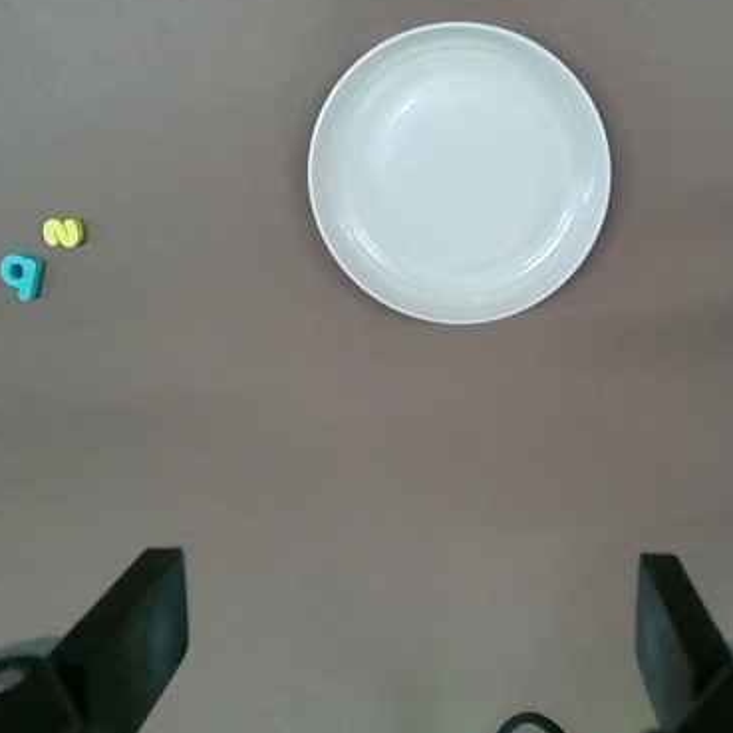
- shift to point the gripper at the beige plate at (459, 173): right: 0.8 centimeters; up: 9.7 centimeters
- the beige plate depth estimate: 52.4 centimeters
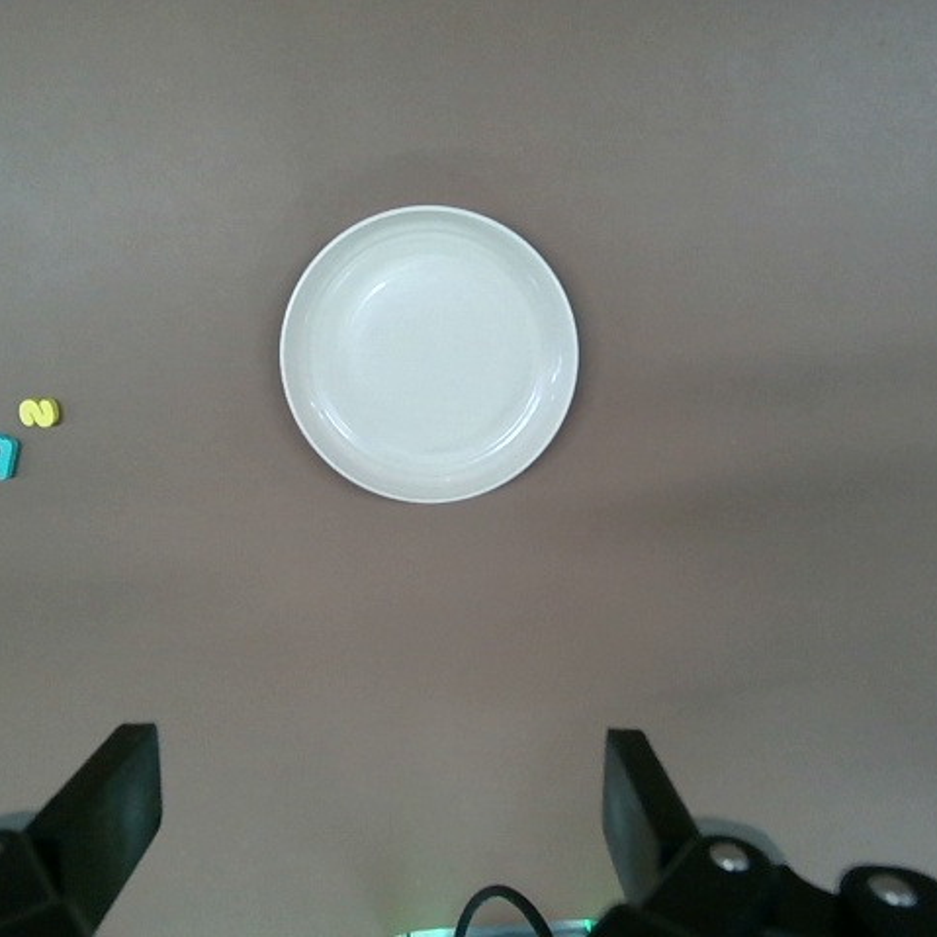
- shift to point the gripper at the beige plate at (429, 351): right: 0.8 centimeters; up: 10.0 centimeters
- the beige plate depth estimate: 52.4 centimeters
